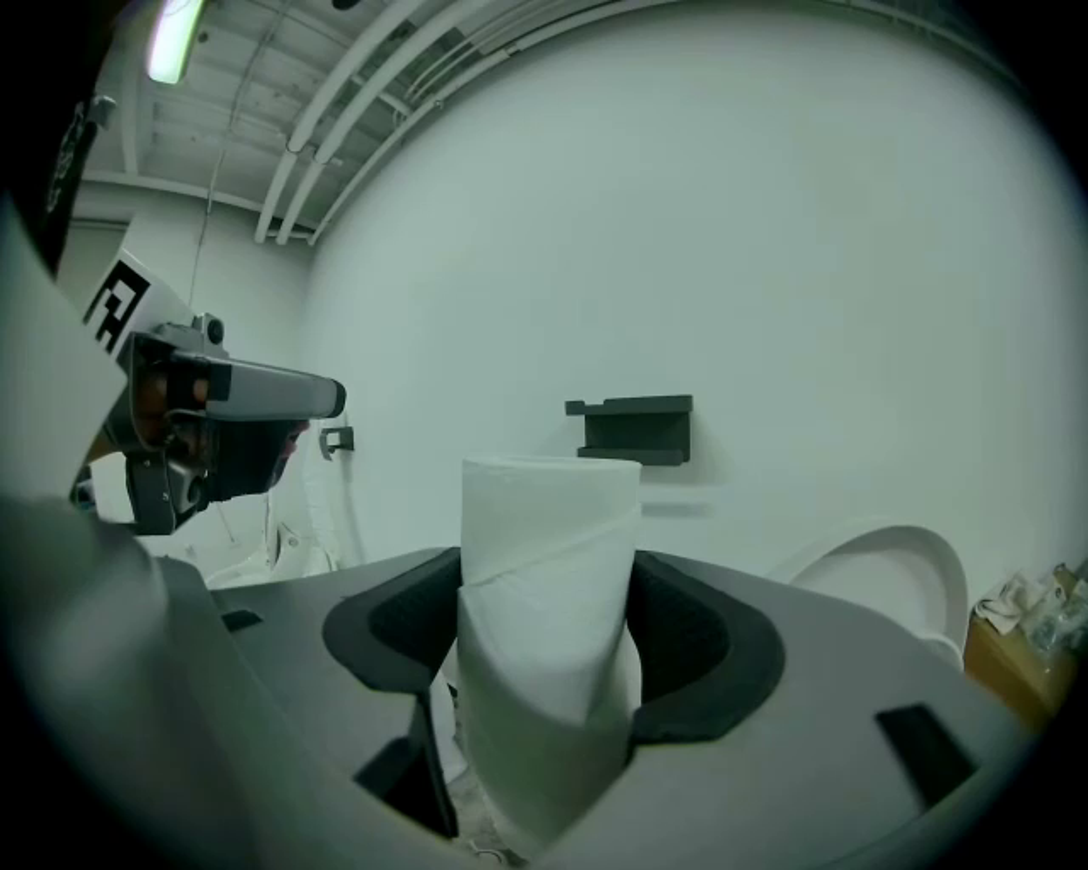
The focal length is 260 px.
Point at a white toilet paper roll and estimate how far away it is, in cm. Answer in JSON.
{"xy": [548, 622], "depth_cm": 6.7}
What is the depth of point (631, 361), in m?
0.406
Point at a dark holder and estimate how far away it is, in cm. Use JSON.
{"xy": [634, 429], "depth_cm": 38.8}
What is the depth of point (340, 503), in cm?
106.8
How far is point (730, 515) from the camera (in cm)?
34.2
